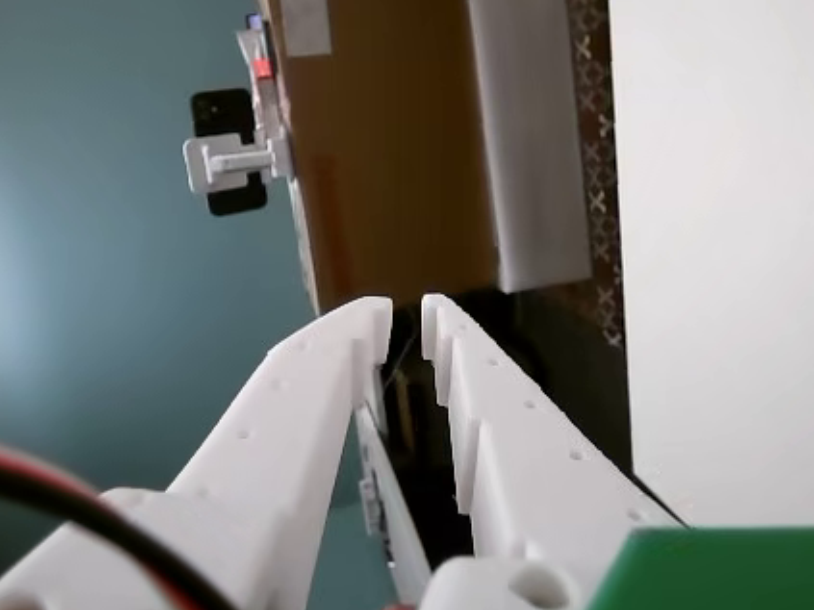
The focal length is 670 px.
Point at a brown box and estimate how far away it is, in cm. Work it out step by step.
Location: (374, 47)
Edge pixels: (292, 142), (477, 120)
Size in pixels = √((477 - 292)² + (142 - 120)²) = 186 px
Real size ≈ 25.0 cm
Depth = focal length × real size / size in pixels = 670 × 25.0 / 186 = 90.1 cm
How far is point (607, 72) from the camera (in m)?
0.861
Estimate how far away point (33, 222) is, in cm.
233.7
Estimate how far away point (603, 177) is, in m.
0.914
